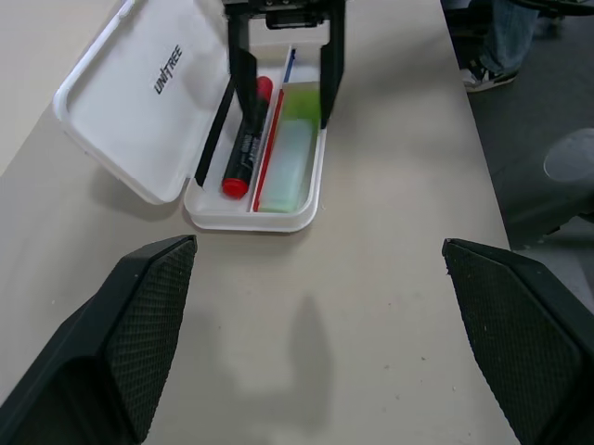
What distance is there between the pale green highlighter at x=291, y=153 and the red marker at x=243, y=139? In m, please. 0.039 m
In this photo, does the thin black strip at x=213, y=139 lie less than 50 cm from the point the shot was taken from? yep
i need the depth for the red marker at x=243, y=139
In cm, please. 24.3 cm
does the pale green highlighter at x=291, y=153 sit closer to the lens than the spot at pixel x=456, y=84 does yep
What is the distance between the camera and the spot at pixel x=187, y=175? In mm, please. 227 mm
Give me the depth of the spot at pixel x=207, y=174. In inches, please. 9.8 in
